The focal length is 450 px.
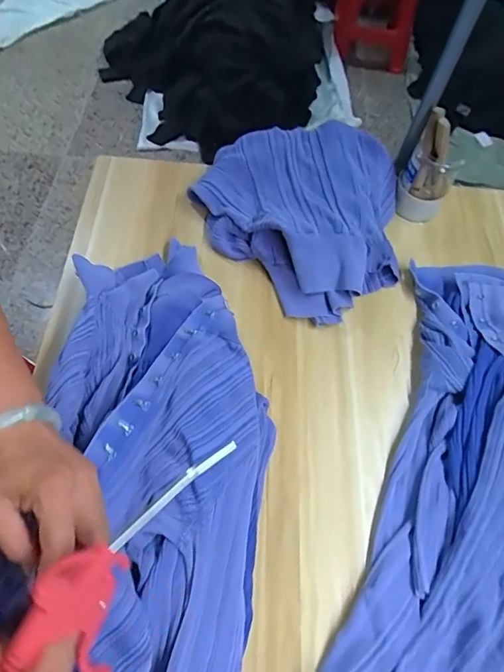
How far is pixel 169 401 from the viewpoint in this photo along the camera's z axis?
493 mm

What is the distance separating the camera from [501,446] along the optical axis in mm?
518

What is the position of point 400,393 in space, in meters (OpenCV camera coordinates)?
(0.197, 0.076, 0.591)

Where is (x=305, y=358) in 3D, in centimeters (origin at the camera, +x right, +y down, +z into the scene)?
(7.2, 3.0, 60.3)

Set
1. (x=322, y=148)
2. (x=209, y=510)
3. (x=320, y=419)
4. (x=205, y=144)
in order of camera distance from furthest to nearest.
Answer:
(x=205, y=144) > (x=322, y=148) > (x=320, y=419) > (x=209, y=510)

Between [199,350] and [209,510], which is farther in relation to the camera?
[199,350]

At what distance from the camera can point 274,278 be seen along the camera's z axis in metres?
0.646

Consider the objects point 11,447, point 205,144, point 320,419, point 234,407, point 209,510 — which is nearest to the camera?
point 11,447

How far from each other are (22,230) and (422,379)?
1451 millimetres

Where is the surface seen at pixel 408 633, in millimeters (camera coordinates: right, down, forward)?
(156, 297, 445)

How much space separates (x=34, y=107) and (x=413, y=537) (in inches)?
80.58

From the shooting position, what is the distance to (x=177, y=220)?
0.695 meters

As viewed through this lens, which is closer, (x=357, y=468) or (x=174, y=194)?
(x=357, y=468)

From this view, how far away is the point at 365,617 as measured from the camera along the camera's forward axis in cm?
44.9

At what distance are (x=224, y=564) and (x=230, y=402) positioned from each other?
0.162m

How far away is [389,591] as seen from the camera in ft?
1.516

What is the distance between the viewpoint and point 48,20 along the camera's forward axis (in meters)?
2.075

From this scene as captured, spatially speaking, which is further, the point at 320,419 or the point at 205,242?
the point at 205,242

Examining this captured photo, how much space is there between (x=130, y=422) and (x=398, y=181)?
0.566m

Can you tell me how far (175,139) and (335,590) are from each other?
1.636 meters

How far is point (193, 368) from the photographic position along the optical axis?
20.20 inches

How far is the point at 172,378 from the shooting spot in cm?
50.6

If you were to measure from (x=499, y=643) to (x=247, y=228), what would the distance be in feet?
1.825
